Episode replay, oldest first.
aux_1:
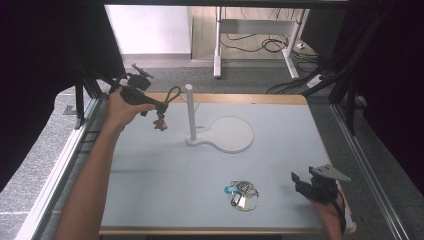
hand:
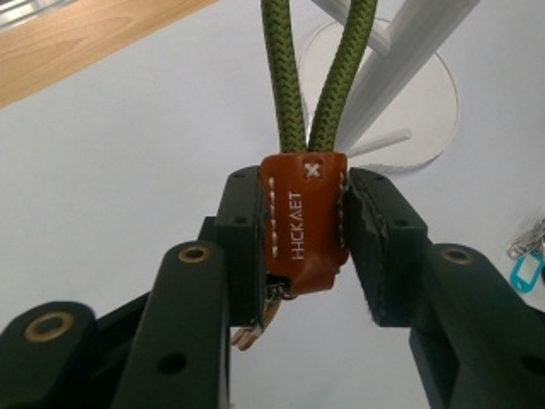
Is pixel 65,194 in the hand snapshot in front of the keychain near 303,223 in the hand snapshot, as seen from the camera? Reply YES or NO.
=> NO
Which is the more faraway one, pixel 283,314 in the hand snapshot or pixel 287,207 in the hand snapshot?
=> When pixel 283,314 in the hand snapshot and pixel 287,207 in the hand snapshot are compared by camera distance, the farther is pixel 283,314 in the hand snapshot.
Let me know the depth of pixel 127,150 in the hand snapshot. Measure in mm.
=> In camera coordinates, pixel 127,150 in the hand snapshot has a depth of 303mm.
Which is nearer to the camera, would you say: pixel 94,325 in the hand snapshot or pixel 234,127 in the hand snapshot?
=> Between pixel 234,127 in the hand snapshot and pixel 94,325 in the hand snapshot, the nearer to the camera turns out to be pixel 94,325 in the hand snapshot.
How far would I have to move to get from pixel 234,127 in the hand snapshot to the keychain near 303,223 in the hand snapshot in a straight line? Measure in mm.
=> As the crow flies, pixel 234,127 in the hand snapshot to the keychain near 303,223 in the hand snapshot is 247mm.
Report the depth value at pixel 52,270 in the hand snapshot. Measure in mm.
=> Relative to the camera, pixel 52,270 in the hand snapshot sits at a depth of 268mm.
